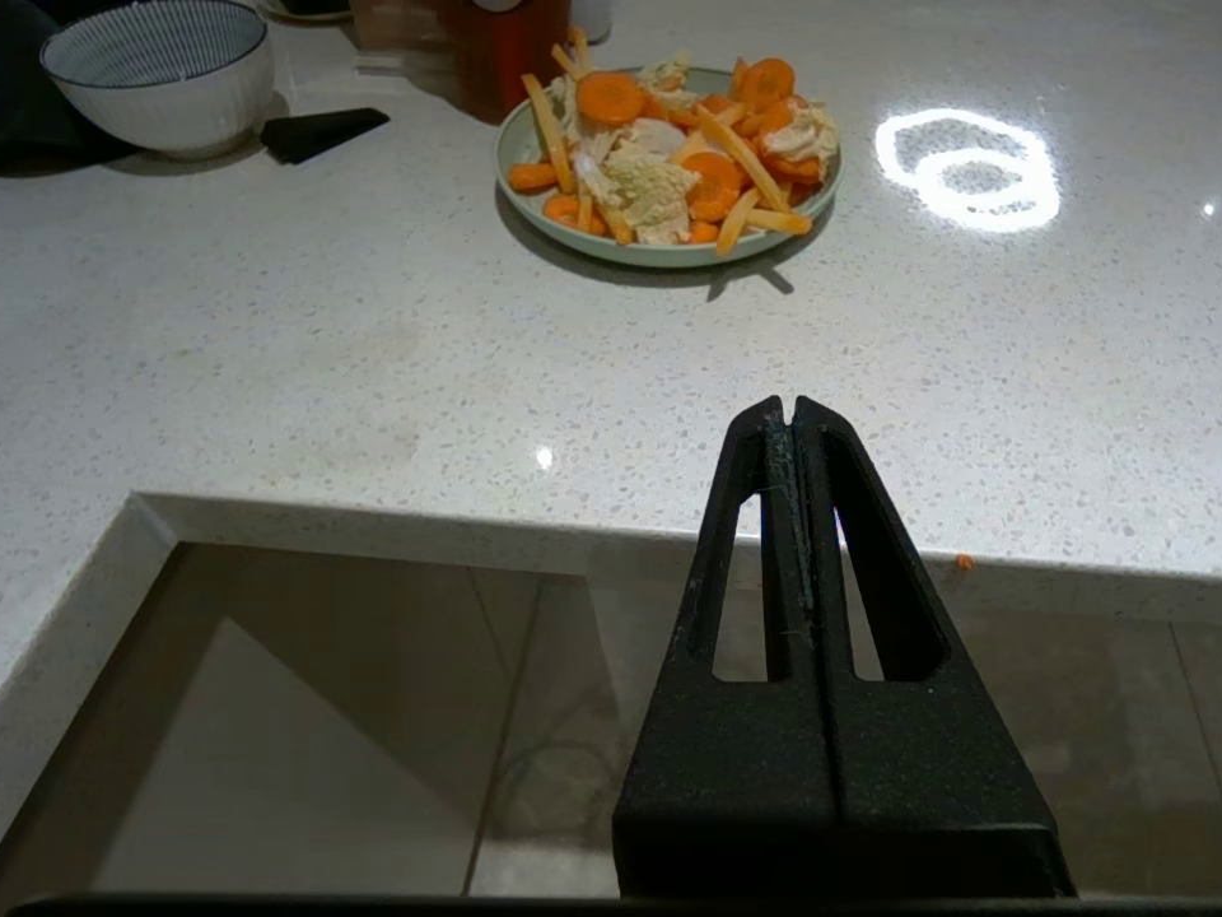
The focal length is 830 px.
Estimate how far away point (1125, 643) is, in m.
1.28
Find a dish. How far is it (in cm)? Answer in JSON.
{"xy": [674, 182], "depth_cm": 42.9}
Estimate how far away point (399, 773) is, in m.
0.72
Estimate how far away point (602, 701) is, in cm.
119.8
